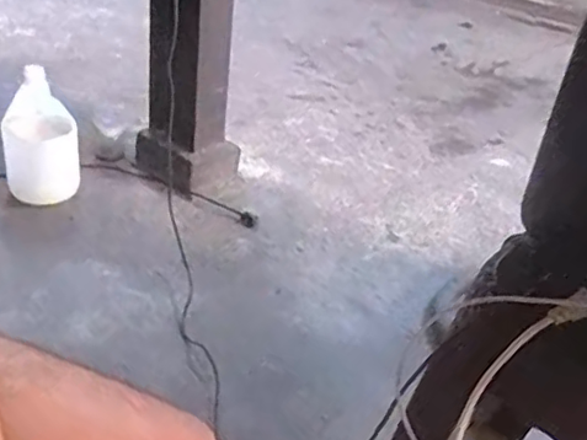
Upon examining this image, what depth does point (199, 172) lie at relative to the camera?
1686 mm

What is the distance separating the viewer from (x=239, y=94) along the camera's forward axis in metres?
2.52

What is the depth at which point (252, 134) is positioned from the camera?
7.302 ft

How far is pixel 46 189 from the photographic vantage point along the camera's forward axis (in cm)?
156.6

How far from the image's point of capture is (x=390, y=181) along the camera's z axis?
6.561 feet

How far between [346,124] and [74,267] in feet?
4.28

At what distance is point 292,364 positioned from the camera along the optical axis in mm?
1225

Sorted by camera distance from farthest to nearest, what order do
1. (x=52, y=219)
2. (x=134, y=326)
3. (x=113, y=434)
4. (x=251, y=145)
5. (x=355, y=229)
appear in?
1. (x=251, y=145)
2. (x=355, y=229)
3. (x=52, y=219)
4. (x=134, y=326)
5. (x=113, y=434)

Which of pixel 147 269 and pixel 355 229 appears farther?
pixel 355 229

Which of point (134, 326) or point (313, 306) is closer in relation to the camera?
point (134, 326)

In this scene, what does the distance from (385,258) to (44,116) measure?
32.75 inches

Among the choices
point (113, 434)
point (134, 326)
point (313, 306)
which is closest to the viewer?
point (113, 434)

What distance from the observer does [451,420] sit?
747mm

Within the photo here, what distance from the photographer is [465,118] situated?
8.923ft

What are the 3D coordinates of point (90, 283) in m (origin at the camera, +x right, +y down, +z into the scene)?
(-0.400, 0.125, 1.350)

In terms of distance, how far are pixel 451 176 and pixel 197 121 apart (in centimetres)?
89.3

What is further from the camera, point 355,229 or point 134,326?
point 355,229

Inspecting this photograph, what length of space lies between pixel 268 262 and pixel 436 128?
3.916ft

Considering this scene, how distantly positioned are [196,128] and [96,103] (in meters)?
0.55

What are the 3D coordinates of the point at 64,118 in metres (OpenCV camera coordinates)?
(-0.526, -0.233, 1.575)

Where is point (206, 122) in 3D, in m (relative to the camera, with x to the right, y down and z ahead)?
(-0.221, -0.248, 1.740)

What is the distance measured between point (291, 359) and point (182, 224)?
452mm

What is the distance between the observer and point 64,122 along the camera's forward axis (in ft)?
5.17
